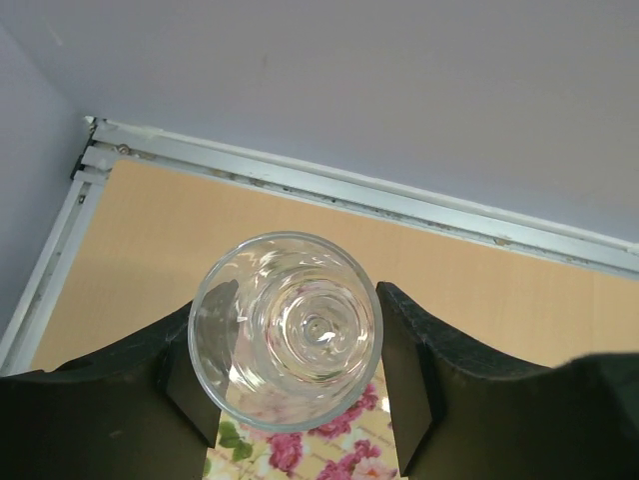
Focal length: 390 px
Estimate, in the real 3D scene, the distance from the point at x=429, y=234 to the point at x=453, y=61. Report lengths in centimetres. roughly 18.5 centimetres
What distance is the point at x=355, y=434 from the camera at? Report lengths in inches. That's 13.2 inches.
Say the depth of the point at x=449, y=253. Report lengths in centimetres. It's roughly 39.3 centimetres from the lens.
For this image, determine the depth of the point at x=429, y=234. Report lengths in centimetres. About 39.7 centimetres.
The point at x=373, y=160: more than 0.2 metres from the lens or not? Yes.
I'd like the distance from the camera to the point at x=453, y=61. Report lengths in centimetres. About 24.7 centimetres from the camera.
